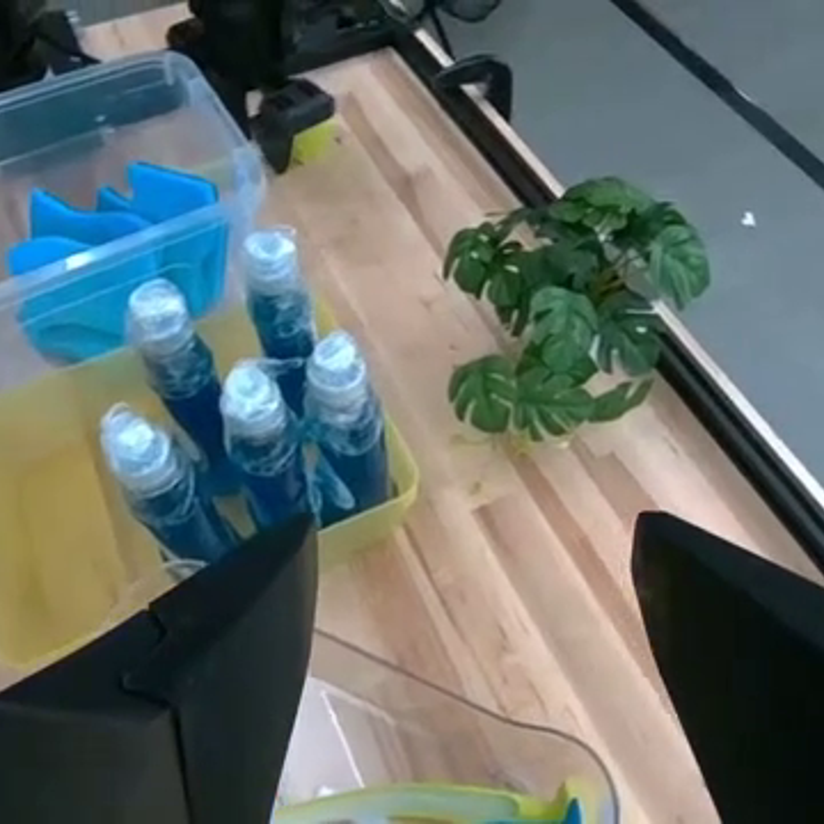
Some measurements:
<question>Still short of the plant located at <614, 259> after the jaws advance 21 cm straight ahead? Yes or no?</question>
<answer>yes</answer>
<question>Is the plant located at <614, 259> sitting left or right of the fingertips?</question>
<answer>right</answer>
